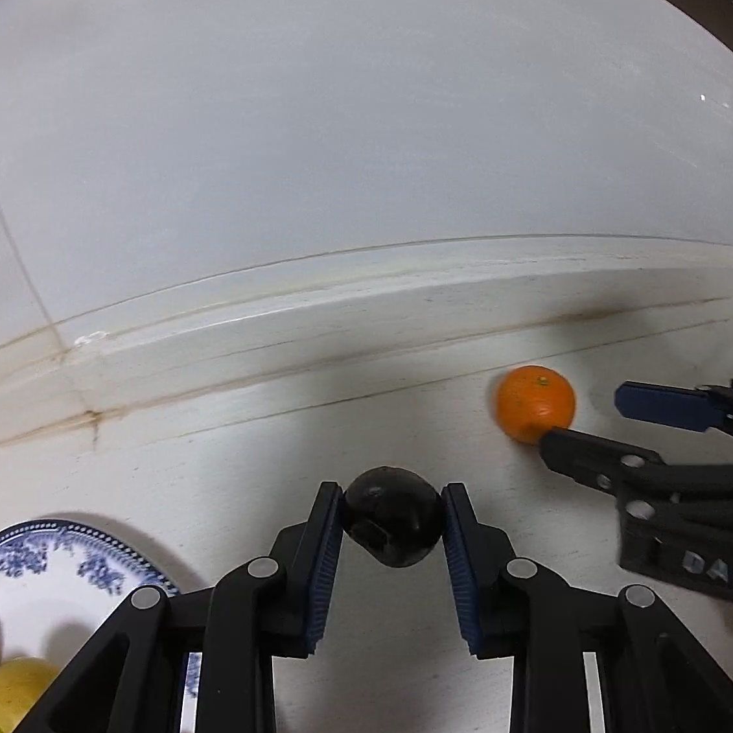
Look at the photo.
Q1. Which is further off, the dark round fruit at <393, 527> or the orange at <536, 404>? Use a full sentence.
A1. Measured from the camera, the farther of the dark round fruit at <393, 527> and the orange at <536, 404> is the orange.

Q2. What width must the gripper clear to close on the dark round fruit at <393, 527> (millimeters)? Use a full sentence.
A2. For the dark round fruit at <393, 527>, the width is 30 mm.

